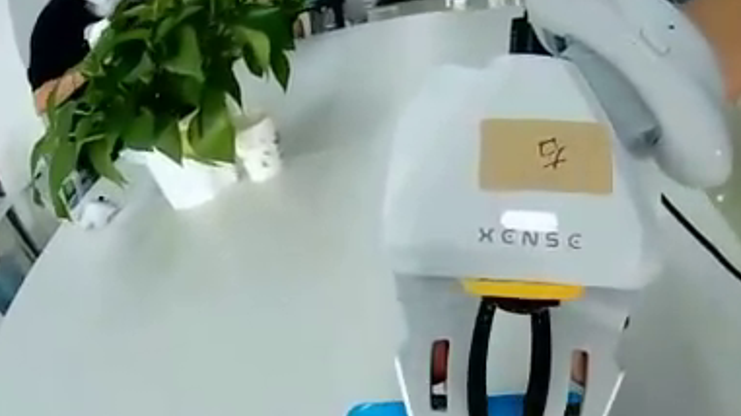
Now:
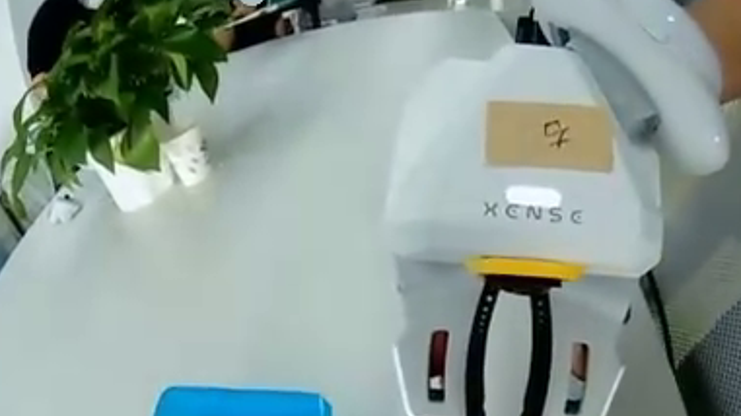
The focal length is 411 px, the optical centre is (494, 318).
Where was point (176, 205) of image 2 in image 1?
[241, 203]
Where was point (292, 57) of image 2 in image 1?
[329, 55]
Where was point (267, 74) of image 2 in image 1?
[314, 71]
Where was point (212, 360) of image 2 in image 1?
[362, 369]
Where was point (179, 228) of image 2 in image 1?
[262, 225]
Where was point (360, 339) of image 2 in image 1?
hidden
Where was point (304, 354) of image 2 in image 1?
hidden
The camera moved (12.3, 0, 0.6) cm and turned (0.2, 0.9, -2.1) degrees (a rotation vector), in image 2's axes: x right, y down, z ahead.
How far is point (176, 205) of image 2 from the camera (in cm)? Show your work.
In image 1: (241, 203)
Lens distortion: too large to triangulate
Estimated depth: about 40.8 cm
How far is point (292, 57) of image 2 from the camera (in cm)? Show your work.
In image 1: (329, 55)
Lens distortion: too large to triangulate
Estimated depth: about 86.6 cm
